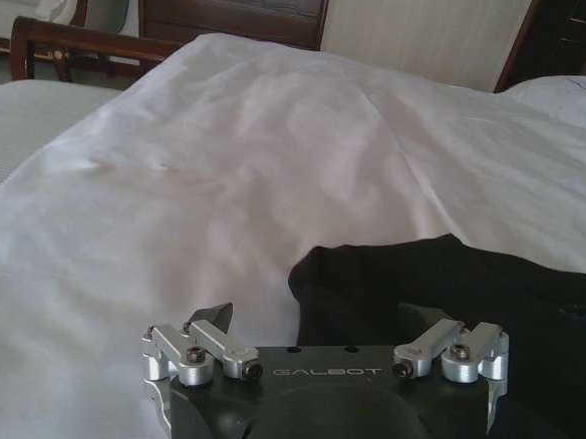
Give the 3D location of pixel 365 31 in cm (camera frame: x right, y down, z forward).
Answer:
(55.1, -142.5, 299.5)

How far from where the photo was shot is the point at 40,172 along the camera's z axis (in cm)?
36.7

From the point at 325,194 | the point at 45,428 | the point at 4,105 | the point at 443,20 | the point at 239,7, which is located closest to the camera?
the point at 45,428

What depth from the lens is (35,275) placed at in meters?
0.221

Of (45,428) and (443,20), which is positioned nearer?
(45,428)

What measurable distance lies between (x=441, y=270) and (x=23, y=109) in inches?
39.04

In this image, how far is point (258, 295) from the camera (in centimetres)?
24.3

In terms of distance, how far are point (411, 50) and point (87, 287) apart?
333.0cm

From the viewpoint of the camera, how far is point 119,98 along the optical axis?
63.1cm

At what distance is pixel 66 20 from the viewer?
7.176 ft

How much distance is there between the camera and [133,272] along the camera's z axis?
236 mm

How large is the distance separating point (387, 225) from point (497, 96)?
113.3cm

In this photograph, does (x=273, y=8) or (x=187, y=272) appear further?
(x=273, y=8)

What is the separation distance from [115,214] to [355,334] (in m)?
0.187

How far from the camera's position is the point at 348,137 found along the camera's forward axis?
0.524 metres

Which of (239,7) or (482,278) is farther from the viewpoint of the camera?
(239,7)

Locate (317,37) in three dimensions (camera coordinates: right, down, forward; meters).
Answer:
(0.159, -1.176, 2.557)

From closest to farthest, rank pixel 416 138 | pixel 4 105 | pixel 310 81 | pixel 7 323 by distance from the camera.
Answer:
pixel 7 323
pixel 416 138
pixel 310 81
pixel 4 105

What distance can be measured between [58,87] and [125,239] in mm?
1045

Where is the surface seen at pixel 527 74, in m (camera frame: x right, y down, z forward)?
(1.820, -1.127, 3.058)

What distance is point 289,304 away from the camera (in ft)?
0.797

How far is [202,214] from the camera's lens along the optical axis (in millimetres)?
299

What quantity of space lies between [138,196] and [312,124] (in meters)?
0.311
